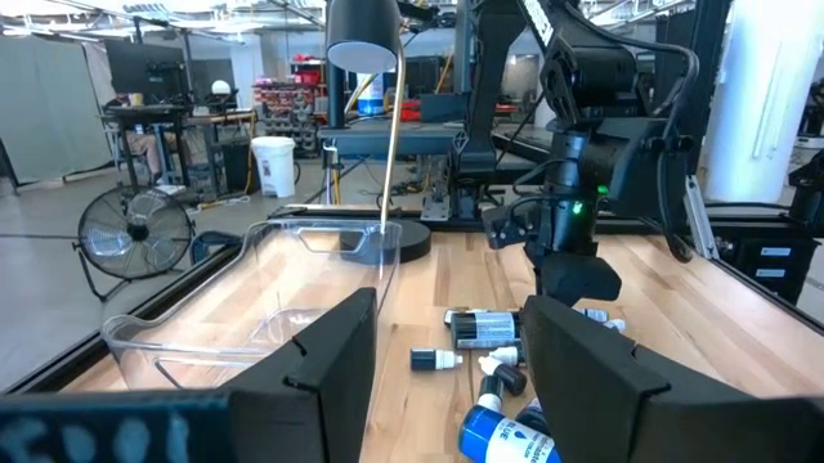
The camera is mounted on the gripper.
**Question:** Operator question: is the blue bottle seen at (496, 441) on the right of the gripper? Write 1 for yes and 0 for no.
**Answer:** 1

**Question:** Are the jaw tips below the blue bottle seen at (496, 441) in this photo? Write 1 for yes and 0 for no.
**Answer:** 0

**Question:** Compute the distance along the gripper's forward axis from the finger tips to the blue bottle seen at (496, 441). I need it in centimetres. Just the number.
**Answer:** 10.4

